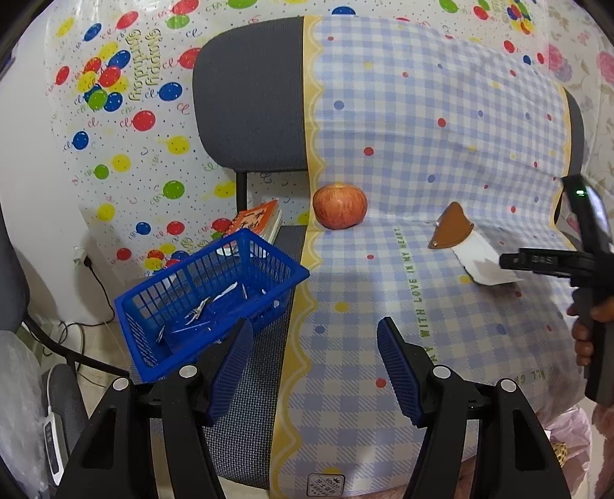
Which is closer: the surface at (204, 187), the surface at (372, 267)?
I'd say the surface at (372, 267).

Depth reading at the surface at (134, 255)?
It's about 0.585 m away.

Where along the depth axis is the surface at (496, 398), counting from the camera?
0.051 m, roughly.

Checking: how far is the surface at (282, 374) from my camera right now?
It's about 0.201 m away.

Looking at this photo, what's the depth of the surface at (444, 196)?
Close to 0.381 m.

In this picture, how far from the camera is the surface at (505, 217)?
Maybe 0.383 m.

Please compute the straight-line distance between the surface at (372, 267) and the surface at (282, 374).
Straight line: 0.172 m.

